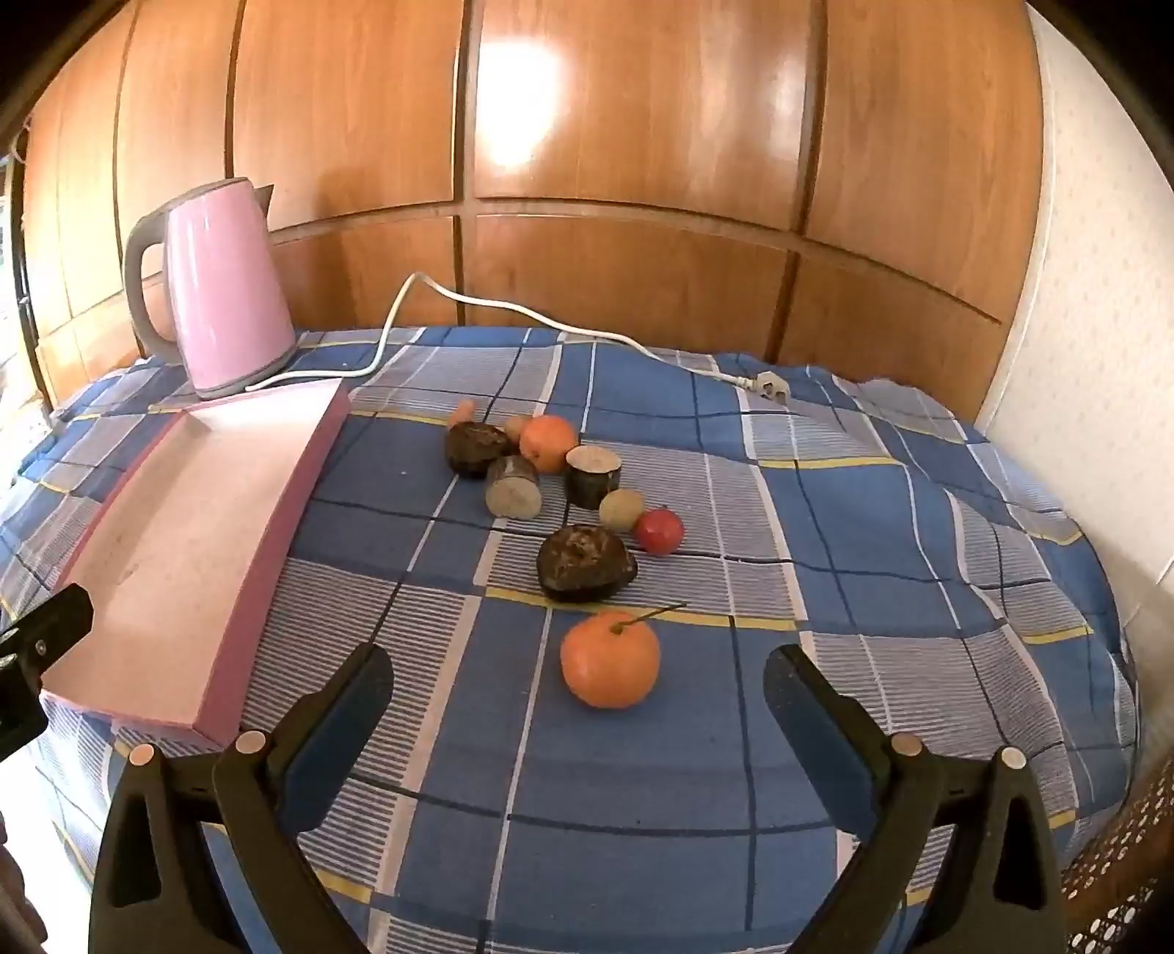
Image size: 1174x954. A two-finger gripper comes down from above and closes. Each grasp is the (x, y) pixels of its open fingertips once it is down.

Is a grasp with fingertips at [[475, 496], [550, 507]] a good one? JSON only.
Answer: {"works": true}

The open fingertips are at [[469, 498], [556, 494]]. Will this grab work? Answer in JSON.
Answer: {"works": true}

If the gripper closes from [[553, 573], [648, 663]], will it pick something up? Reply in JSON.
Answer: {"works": false, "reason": "finger_hits_object"}

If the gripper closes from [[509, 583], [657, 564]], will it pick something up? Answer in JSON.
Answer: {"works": true}

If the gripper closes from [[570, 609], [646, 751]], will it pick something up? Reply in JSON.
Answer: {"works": true}

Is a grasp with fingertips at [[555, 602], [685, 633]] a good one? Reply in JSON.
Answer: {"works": false, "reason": "slips"}

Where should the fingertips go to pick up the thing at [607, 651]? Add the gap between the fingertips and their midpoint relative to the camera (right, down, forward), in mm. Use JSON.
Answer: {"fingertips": [[535, 655], [678, 689]], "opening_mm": 60, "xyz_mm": [12, 66, 174]}

